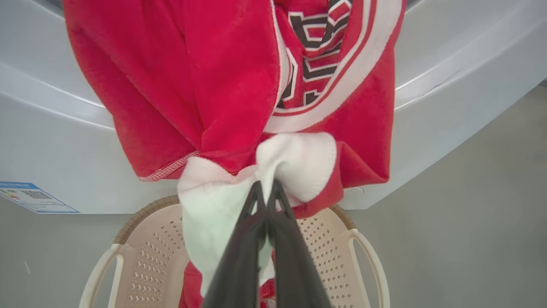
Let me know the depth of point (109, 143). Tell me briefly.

Estimated at 18.8 cm.

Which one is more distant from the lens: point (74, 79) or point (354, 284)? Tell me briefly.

That's point (354, 284).

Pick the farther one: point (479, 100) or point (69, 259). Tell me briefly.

Point (69, 259), it's more distant.

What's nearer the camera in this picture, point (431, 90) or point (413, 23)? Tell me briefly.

Point (413, 23), by the look of it.

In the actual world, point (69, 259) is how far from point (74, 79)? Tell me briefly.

Roughly 31.6 cm in a straight line.

